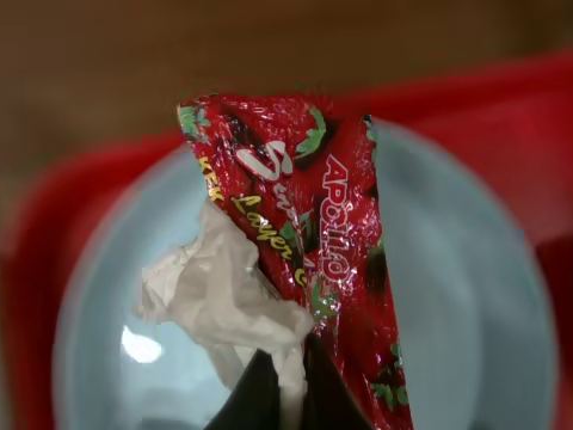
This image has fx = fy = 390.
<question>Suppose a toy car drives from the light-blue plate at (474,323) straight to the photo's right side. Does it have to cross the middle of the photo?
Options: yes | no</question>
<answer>no</answer>
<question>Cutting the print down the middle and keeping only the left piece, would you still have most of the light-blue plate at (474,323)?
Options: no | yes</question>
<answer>no</answer>
